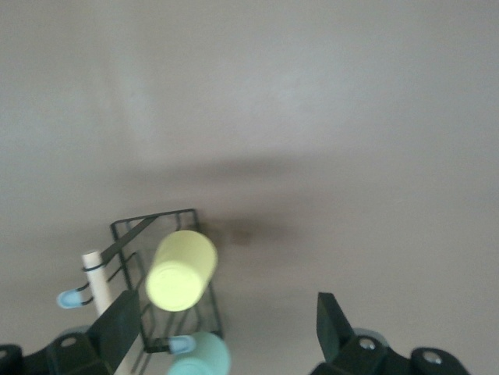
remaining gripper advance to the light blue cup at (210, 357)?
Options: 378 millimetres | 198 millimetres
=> 198 millimetres
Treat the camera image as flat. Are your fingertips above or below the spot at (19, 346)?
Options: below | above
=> above
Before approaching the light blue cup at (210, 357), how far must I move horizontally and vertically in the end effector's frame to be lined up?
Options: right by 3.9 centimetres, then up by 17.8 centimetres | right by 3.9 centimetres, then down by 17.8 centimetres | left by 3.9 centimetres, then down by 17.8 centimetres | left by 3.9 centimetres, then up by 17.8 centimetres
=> left by 3.9 centimetres, then down by 17.8 centimetres
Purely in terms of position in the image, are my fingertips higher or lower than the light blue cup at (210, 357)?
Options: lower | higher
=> higher
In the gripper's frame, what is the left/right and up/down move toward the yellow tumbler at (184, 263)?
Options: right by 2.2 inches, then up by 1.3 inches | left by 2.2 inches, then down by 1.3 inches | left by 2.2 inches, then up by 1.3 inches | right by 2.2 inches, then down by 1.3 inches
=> left by 2.2 inches, then down by 1.3 inches
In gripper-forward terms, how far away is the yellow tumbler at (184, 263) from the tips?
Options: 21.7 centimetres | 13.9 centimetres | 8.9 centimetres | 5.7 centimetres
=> 13.9 centimetres
